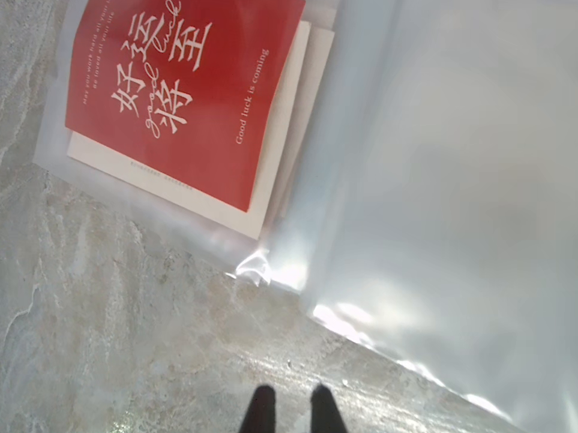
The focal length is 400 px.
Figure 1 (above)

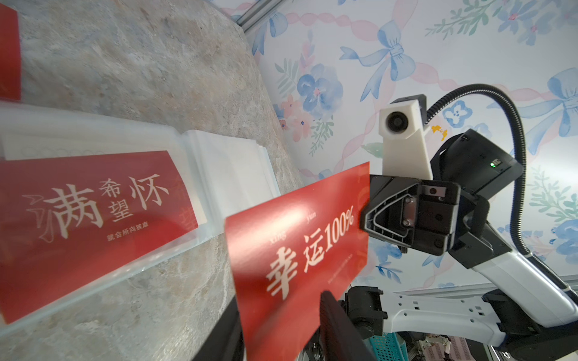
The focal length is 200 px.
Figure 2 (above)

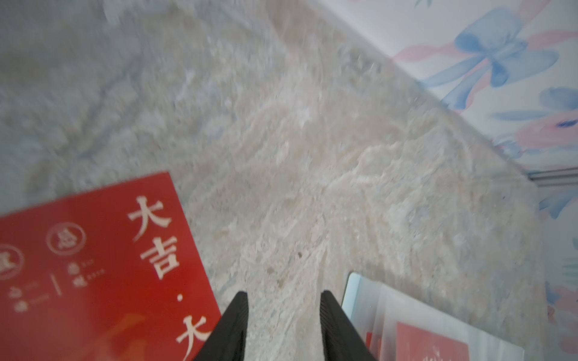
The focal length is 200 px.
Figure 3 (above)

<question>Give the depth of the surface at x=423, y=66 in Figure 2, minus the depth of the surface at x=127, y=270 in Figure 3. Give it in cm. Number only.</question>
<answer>42.6</answer>
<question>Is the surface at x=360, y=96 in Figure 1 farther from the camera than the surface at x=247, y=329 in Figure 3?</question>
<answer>Yes.</answer>
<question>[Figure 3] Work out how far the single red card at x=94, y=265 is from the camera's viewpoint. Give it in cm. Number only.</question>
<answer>10.8</answer>
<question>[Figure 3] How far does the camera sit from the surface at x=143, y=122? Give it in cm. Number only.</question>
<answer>12.6</answer>
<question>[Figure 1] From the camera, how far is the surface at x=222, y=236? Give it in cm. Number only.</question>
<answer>20.3</answer>
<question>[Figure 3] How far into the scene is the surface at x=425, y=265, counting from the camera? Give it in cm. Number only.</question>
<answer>25.1</answer>
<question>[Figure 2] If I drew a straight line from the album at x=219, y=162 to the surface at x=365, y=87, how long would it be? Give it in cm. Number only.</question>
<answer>50.4</answer>
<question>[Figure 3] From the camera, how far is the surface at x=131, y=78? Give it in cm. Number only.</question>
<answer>12.5</answer>
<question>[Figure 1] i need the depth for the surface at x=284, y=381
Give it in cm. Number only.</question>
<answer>22.3</answer>
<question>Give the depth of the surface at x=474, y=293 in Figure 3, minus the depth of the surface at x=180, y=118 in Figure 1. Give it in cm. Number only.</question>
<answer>10.0</answer>
